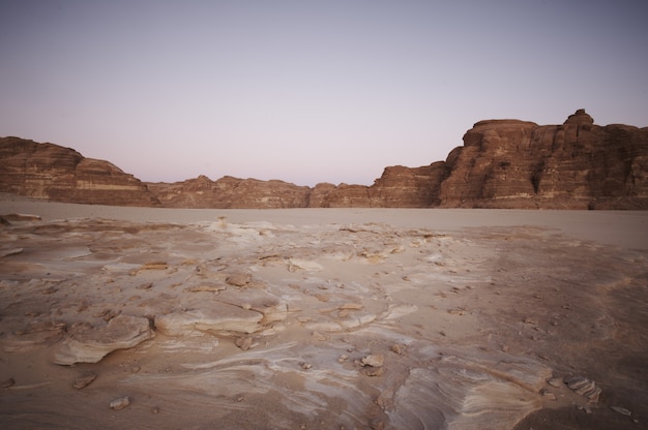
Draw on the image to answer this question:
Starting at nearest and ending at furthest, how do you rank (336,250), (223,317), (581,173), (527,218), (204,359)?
(204,359)
(223,317)
(336,250)
(527,218)
(581,173)

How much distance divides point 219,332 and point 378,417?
4.74 feet

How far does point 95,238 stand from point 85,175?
172 feet

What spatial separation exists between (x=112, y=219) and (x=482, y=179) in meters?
46.8

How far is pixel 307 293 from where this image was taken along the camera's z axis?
11.1 ft

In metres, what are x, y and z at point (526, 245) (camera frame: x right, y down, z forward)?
(5.06, 0.76, 7.11)

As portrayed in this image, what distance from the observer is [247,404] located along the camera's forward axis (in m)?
1.71

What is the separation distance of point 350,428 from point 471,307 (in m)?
2.24

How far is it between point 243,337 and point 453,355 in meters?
1.70

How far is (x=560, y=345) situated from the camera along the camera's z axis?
2371 mm

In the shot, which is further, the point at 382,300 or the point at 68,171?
the point at 68,171

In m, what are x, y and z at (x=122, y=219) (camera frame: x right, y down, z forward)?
(-5.95, 0.14, 8.41)

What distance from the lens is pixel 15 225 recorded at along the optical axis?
19.3 ft

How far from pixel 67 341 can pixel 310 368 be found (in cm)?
174

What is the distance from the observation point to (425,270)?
4637mm

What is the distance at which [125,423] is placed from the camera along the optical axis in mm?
1503

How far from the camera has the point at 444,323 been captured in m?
2.82

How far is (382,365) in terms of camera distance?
208cm

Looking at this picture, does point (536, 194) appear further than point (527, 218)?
Yes

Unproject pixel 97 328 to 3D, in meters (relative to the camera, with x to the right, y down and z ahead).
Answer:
(-1.72, 0.86, 2.16)

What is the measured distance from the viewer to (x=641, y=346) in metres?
2.37

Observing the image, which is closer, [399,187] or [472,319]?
[472,319]

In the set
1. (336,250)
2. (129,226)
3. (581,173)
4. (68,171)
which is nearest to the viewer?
(336,250)
